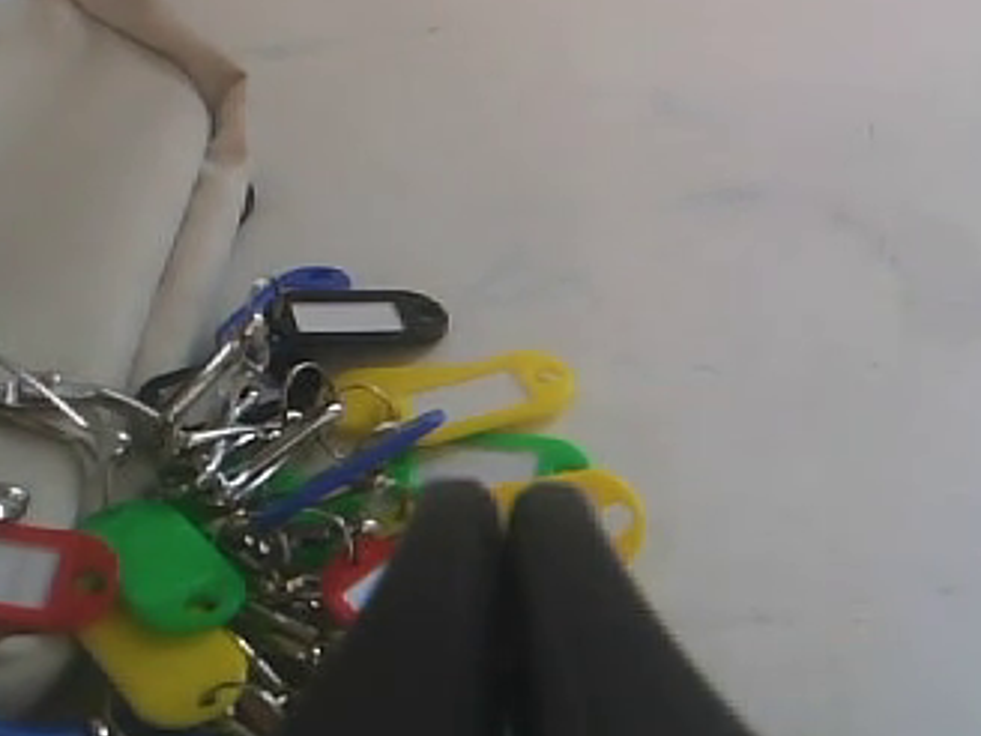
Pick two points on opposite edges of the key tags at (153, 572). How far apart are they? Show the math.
Physical span: about 2.0 cm
Opposite edges: (119, 592), (211, 540)
Span in pixels = sqrt((211 - 119)^2 + (592 - 540)^2) = 106 px
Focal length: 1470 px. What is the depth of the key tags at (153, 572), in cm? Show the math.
Distance from the camera = focal length * physical span / span in pixels = 1470 * 2.0 / 106 = 27.7 cm
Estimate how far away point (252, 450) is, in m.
0.336
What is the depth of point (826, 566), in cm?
31.6
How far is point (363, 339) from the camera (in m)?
0.368
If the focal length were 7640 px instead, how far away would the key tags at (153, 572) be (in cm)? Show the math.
Distance from the camera = focal length * physical span / span in pixels = 7640 * 2.0 / 106 = 144.2 cm
